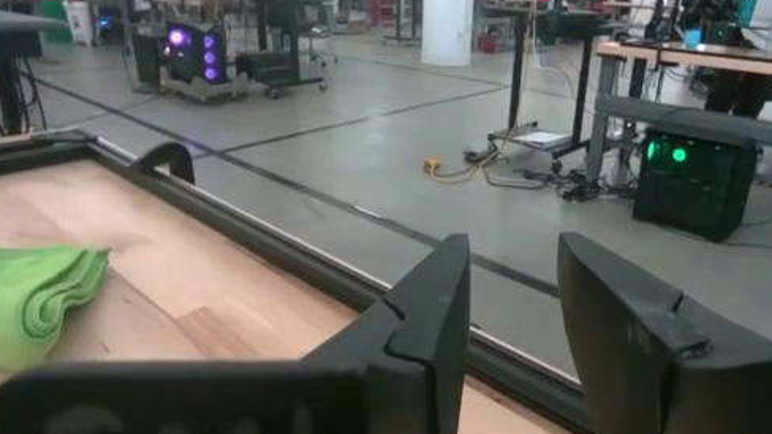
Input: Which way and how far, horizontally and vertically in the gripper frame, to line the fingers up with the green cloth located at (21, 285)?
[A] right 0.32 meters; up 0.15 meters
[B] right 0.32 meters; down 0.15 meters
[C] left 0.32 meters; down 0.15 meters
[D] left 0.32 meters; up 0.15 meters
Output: [C] left 0.32 meters; down 0.15 meters
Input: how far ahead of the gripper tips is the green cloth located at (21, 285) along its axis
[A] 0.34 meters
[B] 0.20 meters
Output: [B] 0.20 meters
